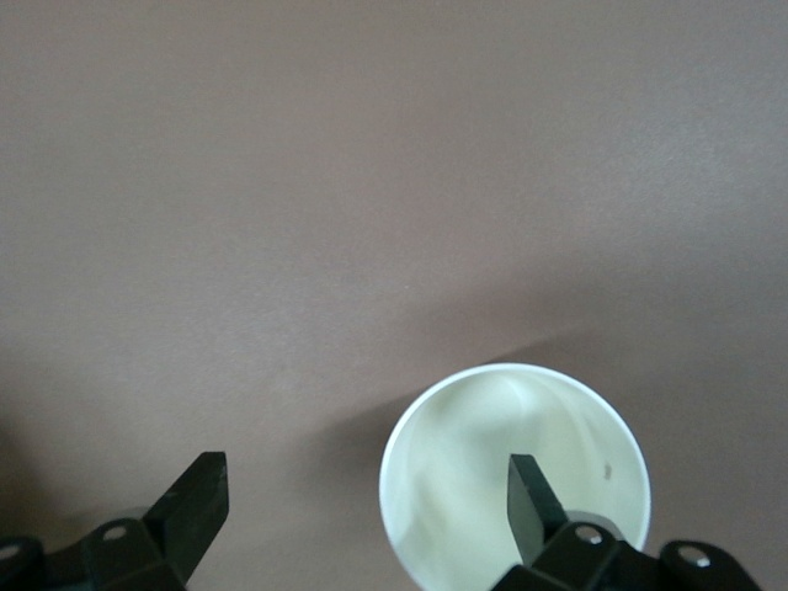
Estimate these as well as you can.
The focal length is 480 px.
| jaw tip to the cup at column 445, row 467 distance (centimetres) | 5.9 |
